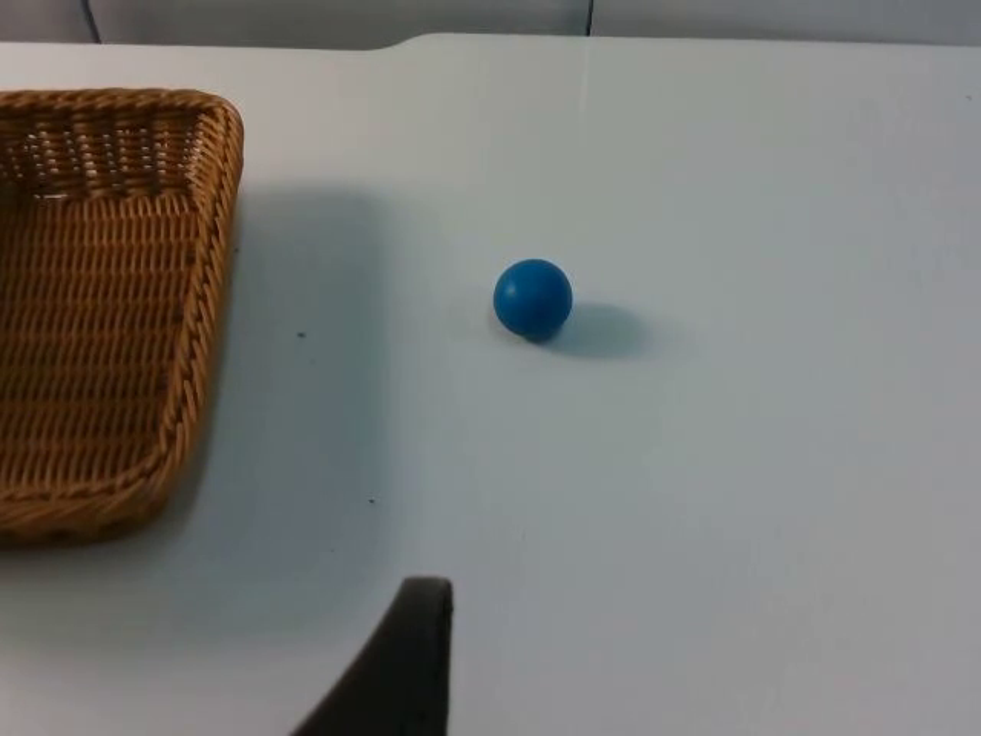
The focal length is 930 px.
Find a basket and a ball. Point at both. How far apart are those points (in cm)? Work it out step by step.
Basket: at (92, 293), depth ≈ 53.4 cm
Ball: at (532, 296), depth ≈ 50.0 cm
Gap in the image plane ≈ 24.8 cm
Depth gap = 53.4 − 50.0 = 3.4 cm
Distance = √(gap in the image plane² + depth gap²) = √(24.8² + 3.4²) = 25.0 cm
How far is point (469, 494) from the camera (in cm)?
46.1
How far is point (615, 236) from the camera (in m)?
0.589
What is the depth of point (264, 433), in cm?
48.2
